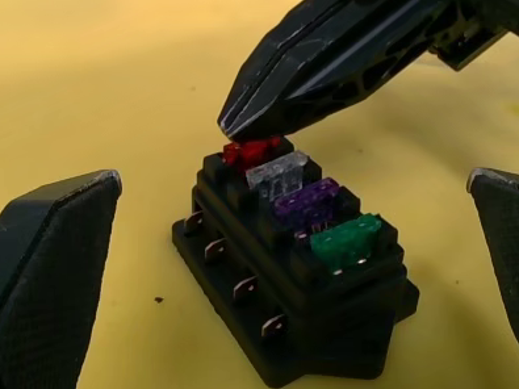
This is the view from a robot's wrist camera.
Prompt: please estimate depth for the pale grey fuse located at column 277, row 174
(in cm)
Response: Roughly 14.9 cm

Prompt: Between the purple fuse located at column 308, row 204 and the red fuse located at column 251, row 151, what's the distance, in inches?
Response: Roughly 1.0 in

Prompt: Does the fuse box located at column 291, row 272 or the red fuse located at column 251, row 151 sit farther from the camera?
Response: The red fuse

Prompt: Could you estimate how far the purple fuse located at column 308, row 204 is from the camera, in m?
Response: Roughly 0.141 m

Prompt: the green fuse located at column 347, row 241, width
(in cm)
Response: Roughly 1.1 cm

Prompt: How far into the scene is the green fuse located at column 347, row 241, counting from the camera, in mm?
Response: Roughly 133 mm

